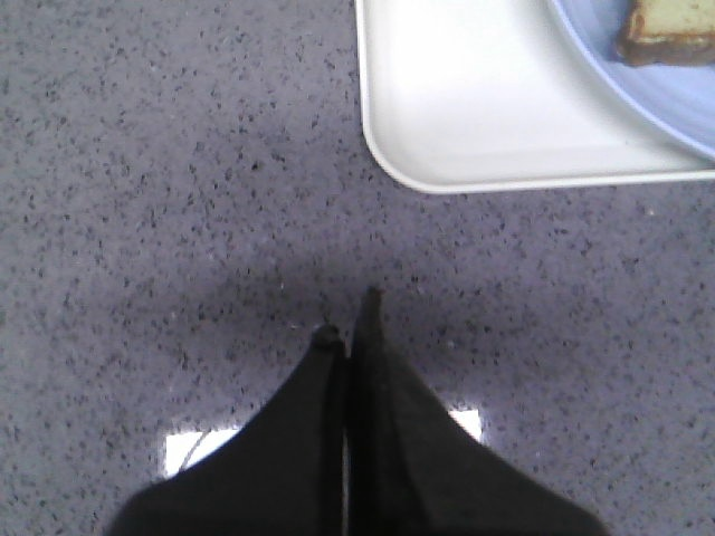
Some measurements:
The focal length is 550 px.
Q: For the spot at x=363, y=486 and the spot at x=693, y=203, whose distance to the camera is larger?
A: The spot at x=693, y=203, it's more distant.
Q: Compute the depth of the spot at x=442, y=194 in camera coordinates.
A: 24.0 cm or so.
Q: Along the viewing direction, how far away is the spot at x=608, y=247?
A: It's 23.8 cm away.
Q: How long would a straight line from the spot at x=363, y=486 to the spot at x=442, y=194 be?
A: It comes to 16.8 cm.
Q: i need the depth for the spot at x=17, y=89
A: 24.9 cm.
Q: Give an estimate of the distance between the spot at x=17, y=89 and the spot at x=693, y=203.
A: I'd say 30.5 cm.
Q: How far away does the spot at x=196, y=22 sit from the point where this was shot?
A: It's roughly 25.3 cm from the lens.
